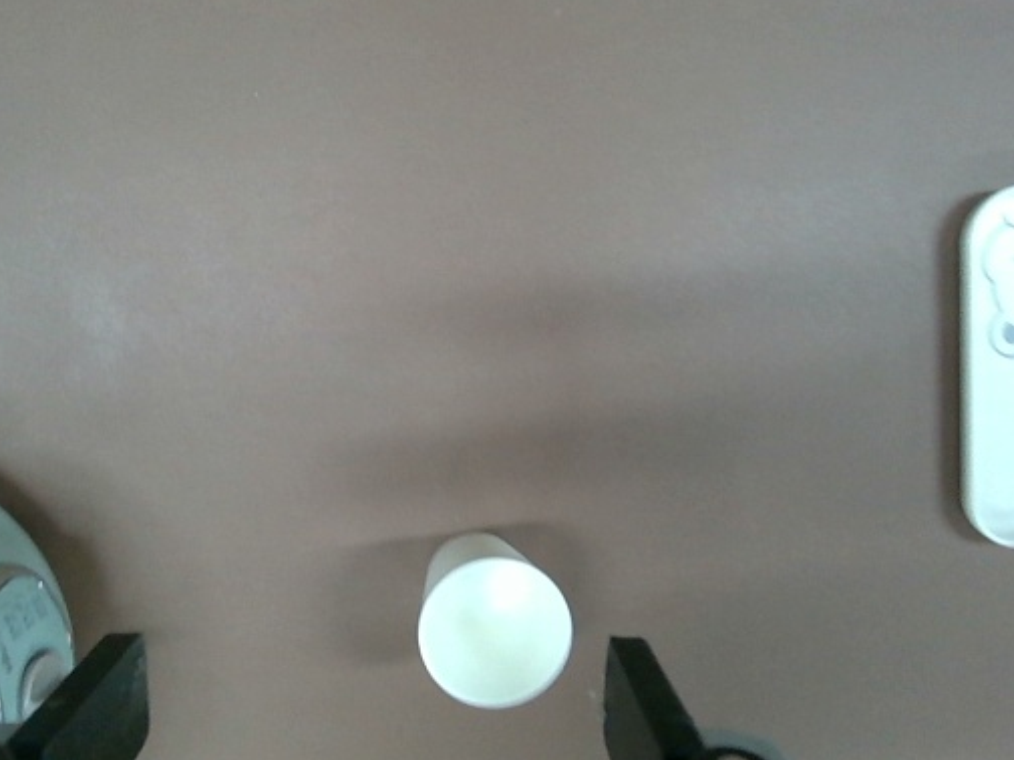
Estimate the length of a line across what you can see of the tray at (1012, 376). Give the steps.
Real size ~ 22.2 cm
Edge pixels: (1010, 187), (1010, 547)
Size in pixels = 547 - 187 = 360 px
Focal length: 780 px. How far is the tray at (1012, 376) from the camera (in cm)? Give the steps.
Distance from the camera = focal length * real size / size in pixels = 780 * 22.2 / 360 = 48.1 cm
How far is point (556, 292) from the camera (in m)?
0.458
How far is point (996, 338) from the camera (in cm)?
47.8
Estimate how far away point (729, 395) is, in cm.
47.1
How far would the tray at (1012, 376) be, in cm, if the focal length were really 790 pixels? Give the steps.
Distance from the camera = focal length * real size / size in pixels = 790 * 22.2 / 360 = 48.7 cm
